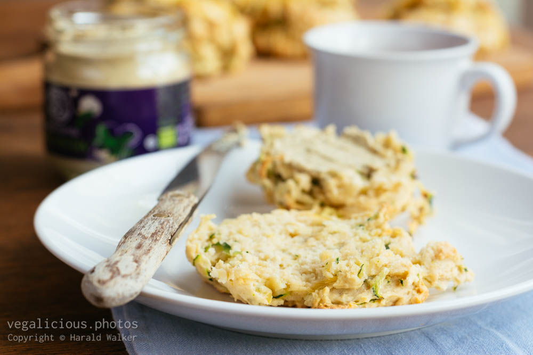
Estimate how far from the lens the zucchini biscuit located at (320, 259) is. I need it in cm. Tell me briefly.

Roughly 34.9 centimeters.

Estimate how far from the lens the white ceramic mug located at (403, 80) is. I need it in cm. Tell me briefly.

Roughly 48.8 centimeters.

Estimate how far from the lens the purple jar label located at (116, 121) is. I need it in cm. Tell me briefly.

Roughly 47.0 centimeters.

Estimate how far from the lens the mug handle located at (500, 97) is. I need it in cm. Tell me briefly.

Roughly 50.5 centimeters.

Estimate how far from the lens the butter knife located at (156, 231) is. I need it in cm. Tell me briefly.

Roughly 34.0 centimeters.

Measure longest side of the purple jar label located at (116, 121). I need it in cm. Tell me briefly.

Around 7.1 centimeters long.

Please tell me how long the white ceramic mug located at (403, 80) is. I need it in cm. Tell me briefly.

About 10.5 centimeters.

